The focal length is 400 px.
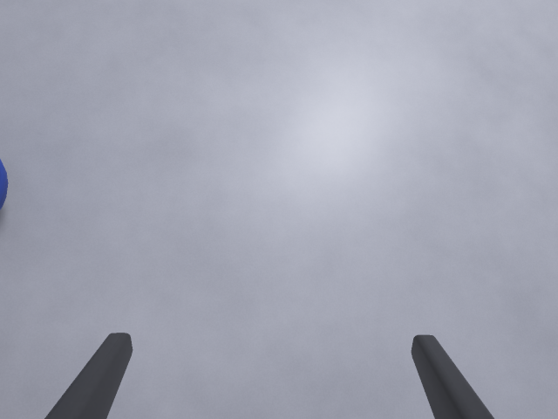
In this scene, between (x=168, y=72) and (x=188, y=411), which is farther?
(x=168, y=72)

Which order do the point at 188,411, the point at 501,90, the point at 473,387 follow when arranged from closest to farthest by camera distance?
the point at 188,411
the point at 473,387
the point at 501,90

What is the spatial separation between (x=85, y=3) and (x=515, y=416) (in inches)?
14.67

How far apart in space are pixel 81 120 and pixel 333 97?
163 mm

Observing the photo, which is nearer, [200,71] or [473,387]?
[473,387]

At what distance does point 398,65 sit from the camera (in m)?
0.29

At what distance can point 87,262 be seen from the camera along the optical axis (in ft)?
0.71

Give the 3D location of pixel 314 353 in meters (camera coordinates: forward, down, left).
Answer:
(0.220, 0.080, -0.020)

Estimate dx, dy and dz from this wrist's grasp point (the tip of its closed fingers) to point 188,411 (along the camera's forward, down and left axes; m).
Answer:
(0.071, 0.059, 0.044)

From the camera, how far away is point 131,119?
0.812 ft

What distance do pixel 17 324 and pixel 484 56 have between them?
1.172ft

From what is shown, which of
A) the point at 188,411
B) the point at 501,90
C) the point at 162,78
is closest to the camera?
the point at 188,411

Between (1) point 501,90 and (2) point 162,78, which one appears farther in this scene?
(1) point 501,90

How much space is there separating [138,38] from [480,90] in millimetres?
248

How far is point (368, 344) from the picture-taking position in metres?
0.23

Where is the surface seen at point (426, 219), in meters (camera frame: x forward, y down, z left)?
(0.256, 0.006, -0.095)

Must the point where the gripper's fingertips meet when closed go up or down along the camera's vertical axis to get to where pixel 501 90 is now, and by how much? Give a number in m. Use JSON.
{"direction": "up", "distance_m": 0.134}

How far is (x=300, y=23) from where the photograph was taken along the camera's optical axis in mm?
290

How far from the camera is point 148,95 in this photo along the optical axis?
25.4 cm

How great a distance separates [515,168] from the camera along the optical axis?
27.7cm

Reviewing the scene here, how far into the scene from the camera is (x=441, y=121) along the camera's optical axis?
0.28 m

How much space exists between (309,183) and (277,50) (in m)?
0.10

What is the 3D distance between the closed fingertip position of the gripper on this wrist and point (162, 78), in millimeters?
197

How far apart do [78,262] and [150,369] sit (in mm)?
70

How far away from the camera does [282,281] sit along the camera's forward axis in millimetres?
230

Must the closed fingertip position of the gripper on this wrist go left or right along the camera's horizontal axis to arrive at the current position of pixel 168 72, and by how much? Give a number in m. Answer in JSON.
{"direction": "left", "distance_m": 0.071}

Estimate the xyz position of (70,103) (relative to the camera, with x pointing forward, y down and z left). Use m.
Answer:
(0.245, -0.066, 0.129)
